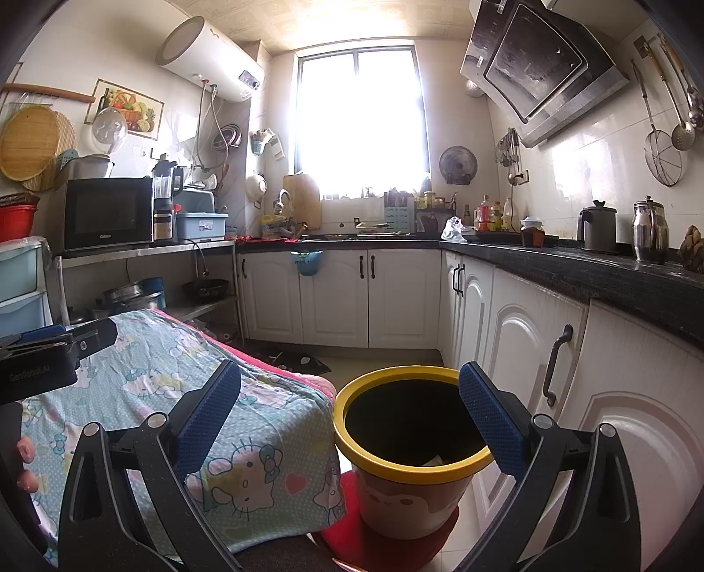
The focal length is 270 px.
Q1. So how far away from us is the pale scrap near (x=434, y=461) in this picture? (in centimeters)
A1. 39 cm

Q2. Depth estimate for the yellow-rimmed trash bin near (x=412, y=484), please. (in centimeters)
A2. 24 cm

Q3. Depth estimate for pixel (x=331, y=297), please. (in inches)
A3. 63 in

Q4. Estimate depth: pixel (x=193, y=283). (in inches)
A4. 59 in

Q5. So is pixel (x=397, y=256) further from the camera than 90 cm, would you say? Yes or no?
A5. yes

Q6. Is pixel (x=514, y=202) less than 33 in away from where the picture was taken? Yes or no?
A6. no

